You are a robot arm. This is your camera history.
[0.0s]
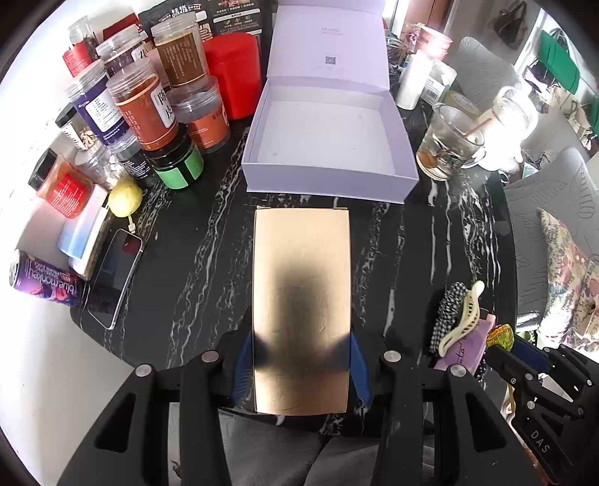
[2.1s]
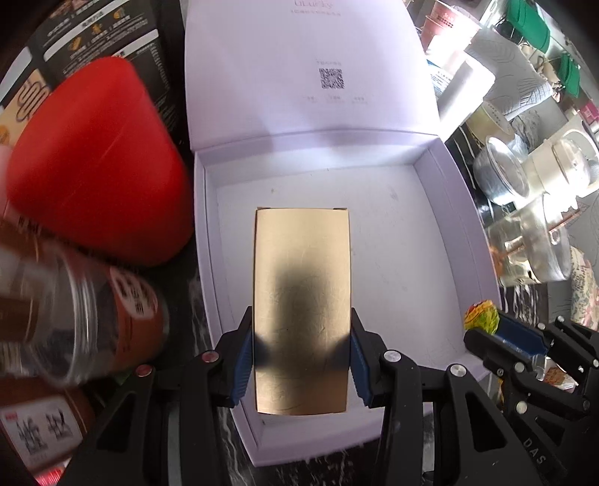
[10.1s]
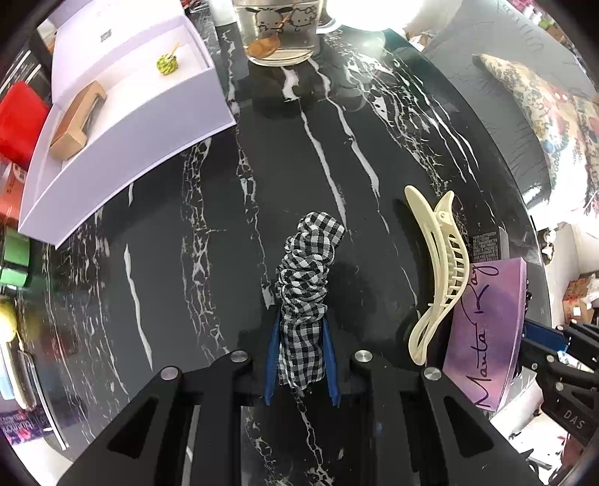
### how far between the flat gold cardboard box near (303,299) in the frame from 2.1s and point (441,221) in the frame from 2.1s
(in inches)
7.3

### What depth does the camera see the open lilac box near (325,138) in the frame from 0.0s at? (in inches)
13.2

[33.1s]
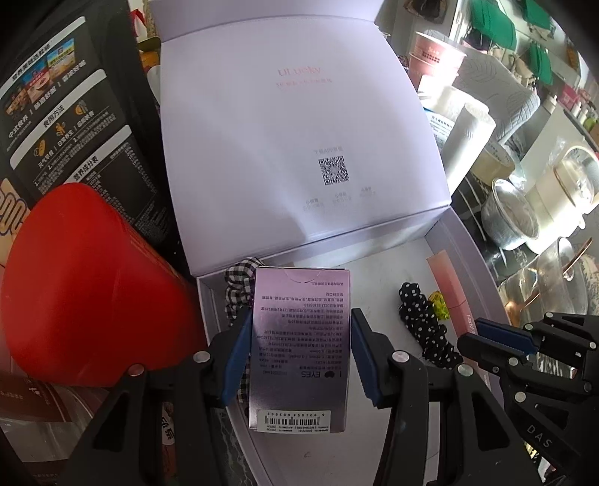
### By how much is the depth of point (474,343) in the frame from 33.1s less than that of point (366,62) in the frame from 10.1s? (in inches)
2.7

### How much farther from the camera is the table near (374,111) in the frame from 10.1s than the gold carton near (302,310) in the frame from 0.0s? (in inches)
2.3

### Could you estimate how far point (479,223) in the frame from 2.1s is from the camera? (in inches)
6.0

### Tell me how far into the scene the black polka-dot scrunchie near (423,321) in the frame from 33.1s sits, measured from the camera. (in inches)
6.4

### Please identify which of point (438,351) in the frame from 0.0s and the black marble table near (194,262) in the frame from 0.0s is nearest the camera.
point (438,351) in the frame from 0.0s

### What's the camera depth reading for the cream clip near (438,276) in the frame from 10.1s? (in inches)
4.8

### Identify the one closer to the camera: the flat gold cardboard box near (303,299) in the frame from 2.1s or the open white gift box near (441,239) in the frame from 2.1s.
flat gold cardboard box

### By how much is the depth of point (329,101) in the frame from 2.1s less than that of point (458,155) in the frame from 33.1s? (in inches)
1.5

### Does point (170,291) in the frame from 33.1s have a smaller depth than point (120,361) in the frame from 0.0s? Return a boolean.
True

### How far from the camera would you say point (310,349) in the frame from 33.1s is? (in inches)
4.2

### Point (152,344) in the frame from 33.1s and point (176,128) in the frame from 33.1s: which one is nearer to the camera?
point (152,344) in the frame from 33.1s

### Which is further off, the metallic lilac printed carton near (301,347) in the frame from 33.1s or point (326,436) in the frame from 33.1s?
point (326,436) in the frame from 33.1s

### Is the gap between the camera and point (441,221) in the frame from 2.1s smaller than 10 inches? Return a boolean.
True

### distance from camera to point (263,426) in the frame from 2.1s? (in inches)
5.9

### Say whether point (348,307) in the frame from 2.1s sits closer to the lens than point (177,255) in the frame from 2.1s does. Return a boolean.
True

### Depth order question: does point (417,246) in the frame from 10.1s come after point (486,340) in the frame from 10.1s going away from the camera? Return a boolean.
True

